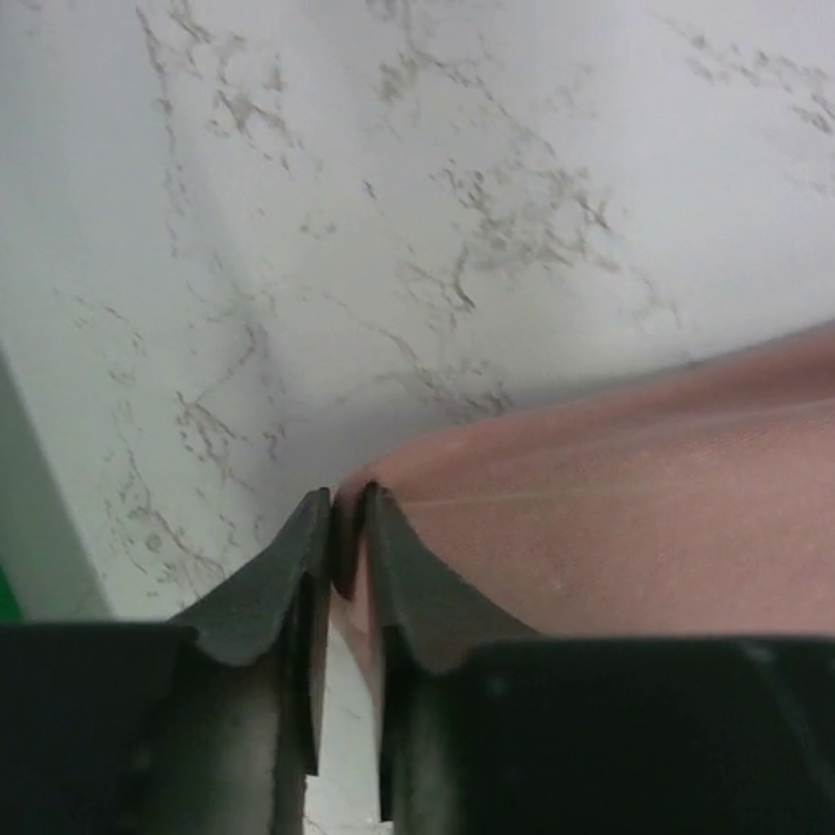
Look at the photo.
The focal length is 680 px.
Input: How should I move, left or right, to get my gripper in line with the pink cloth near column 717, row 500?
a. right
b. left
Output: a
